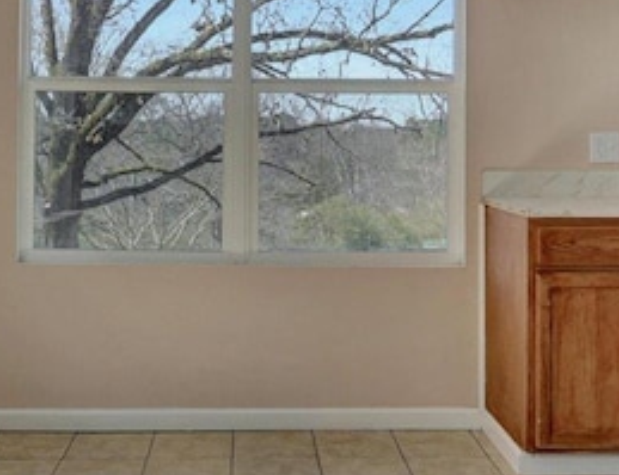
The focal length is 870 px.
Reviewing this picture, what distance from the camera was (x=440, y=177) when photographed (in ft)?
12.6

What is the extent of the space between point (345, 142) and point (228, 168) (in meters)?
0.52

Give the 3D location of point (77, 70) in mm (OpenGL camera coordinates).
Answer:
(-1000, 721, -3650)

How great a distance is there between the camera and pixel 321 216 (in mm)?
3800

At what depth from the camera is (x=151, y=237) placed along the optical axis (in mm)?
3740

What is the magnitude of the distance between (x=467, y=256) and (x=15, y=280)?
6.36 feet

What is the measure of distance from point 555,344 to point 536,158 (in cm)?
91

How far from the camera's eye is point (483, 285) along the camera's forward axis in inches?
151

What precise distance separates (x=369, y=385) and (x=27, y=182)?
5.61 feet

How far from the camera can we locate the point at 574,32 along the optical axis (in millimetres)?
3808

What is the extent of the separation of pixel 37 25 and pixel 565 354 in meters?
2.51

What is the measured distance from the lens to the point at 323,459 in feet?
11.4

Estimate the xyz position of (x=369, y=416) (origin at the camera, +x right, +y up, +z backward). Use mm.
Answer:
(246, -760, -3826)

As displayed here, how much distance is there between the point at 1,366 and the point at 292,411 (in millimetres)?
1262

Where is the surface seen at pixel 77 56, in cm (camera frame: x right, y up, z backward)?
(-100, 78, -364)

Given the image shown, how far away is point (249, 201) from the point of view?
12.3 ft

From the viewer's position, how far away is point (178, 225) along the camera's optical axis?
3.74 m

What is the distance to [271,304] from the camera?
3.76m
